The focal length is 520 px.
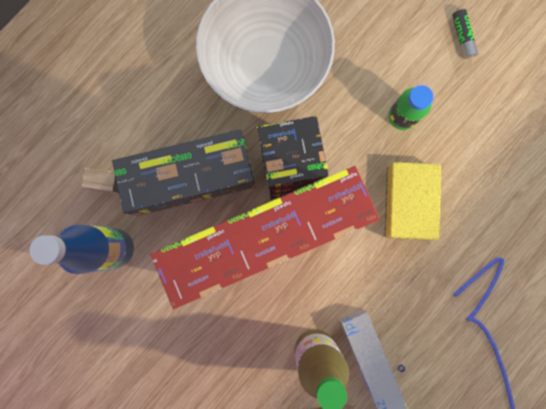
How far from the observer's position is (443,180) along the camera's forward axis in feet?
2.535

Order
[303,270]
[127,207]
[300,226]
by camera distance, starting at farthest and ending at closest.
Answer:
[303,270]
[127,207]
[300,226]

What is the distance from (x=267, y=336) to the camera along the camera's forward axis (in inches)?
29.79

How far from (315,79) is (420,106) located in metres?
0.157

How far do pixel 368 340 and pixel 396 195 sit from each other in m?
0.204

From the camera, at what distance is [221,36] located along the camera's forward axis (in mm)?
766

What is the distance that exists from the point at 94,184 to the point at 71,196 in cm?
6.6

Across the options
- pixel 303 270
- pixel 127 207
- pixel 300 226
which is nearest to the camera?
pixel 300 226

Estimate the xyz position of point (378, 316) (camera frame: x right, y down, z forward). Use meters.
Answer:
(0.153, 0.163, 0.758)

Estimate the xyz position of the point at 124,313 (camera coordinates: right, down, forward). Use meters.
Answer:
(-0.217, 0.160, 0.760)

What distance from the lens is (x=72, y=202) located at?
0.773 m

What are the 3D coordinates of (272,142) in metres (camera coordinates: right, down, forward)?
(0.000, -0.071, 0.603)

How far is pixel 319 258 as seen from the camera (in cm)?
76.5

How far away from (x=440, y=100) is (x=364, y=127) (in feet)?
0.397

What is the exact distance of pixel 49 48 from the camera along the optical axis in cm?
79.2

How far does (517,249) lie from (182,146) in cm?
50.4

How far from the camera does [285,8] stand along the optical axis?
2.510 ft

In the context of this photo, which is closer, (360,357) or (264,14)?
(360,357)

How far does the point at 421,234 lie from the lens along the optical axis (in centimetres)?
72.9

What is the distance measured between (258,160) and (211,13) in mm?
218

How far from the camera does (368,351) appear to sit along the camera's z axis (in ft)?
2.335

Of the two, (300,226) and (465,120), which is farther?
(465,120)
